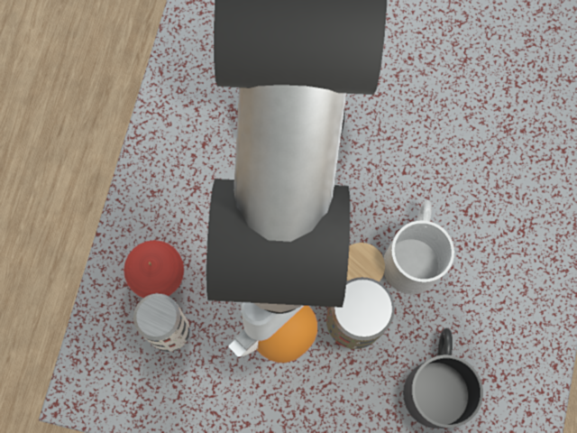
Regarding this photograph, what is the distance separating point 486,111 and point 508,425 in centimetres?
41.5

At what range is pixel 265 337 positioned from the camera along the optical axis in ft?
3.12

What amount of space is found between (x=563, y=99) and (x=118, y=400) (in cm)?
71.2

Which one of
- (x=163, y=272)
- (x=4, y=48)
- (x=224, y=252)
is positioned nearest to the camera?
(x=224, y=252)

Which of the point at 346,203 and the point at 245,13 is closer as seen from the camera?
the point at 245,13

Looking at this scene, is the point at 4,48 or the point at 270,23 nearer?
the point at 270,23

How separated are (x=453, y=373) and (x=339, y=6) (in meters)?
0.65

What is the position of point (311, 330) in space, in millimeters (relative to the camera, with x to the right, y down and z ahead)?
(25, 126, 1013)

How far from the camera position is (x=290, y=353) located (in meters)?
1.01

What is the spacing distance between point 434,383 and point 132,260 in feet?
1.33

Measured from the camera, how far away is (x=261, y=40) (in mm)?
627

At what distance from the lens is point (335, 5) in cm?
61.9

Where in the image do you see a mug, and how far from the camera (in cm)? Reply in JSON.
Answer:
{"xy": [444, 389], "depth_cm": 114.4}

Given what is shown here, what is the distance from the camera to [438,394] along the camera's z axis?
114.2 centimetres

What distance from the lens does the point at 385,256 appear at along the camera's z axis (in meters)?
1.16

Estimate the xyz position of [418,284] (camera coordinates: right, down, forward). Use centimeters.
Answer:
(15.8, 8.2, 110.6)

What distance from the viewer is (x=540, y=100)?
1.25 meters

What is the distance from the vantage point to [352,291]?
3.493 ft
